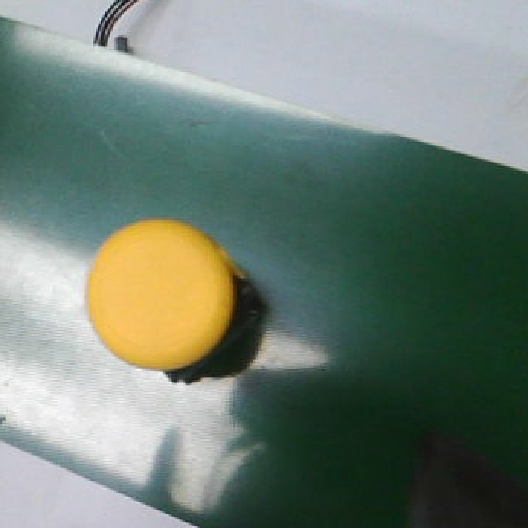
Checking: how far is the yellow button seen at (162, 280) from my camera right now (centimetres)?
roughly 13.0 centimetres
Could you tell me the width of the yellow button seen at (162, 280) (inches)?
roughly 1.0 inches
